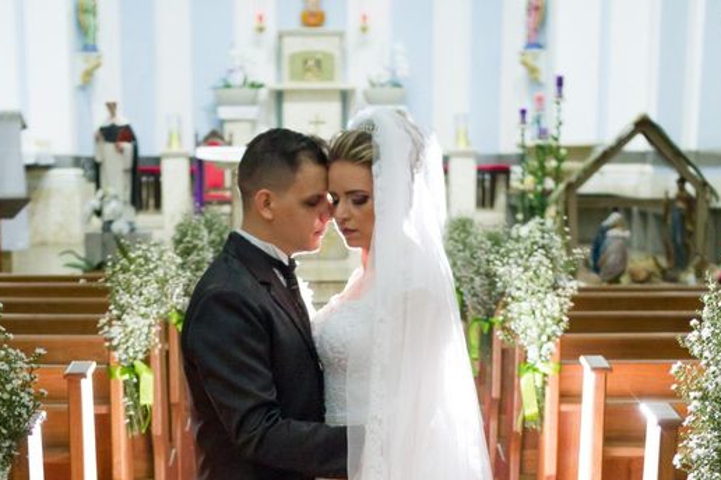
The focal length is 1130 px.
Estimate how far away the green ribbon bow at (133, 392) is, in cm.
449.6
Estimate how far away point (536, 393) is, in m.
4.508
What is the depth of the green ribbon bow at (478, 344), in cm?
631.2
